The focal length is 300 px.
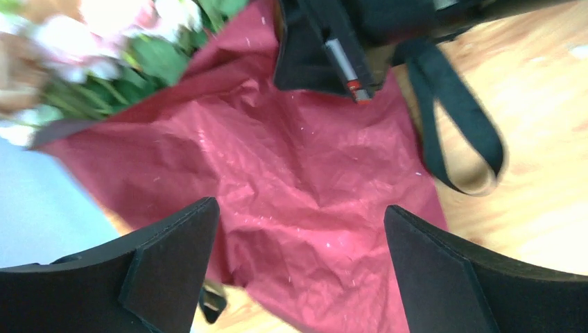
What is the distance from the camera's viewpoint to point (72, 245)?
33.7 centimetres

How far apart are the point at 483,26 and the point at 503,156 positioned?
104 millimetres

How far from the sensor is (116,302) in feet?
0.228

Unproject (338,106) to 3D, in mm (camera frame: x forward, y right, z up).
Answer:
(262, 34, 55)

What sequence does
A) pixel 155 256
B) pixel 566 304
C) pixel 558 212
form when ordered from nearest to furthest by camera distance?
1. pixel 566 304
2. pixel 155 256
3. pixel 558 212

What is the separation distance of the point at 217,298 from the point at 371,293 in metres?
0.180

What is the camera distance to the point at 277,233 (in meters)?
0.276

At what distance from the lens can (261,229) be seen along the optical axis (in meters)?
0.271

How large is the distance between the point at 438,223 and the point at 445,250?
0.207 meters

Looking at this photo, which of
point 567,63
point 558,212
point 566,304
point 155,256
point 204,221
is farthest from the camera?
point 558,212

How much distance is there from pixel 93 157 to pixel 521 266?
0.877 ft

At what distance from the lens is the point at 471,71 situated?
233 millimetres

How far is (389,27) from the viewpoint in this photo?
14.7cm

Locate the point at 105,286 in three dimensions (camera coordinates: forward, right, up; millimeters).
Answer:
(65, -43, -26)

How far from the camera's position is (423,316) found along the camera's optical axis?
9.8 centimetres

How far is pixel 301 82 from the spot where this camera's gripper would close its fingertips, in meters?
0.114

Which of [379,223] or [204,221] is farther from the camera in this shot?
[379,223]

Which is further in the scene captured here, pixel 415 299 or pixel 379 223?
pixel 379 223

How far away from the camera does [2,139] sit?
33.1 centimetres

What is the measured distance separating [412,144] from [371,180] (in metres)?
0.048

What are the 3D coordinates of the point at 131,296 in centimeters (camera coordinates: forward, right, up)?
(7.5, -4.3, -3.2)

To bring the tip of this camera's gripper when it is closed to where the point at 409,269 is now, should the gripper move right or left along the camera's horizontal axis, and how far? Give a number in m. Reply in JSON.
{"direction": "right", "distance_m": 0.041}

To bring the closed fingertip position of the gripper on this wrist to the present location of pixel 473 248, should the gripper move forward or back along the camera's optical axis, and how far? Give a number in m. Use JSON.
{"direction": "back", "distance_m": 0.061}

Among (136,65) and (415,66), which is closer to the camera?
(415,66)

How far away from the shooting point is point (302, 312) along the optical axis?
27.9 centimetres

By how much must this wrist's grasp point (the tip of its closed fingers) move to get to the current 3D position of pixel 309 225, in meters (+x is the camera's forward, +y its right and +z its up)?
(0.135, 0.010, -0.035)

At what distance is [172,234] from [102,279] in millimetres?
34
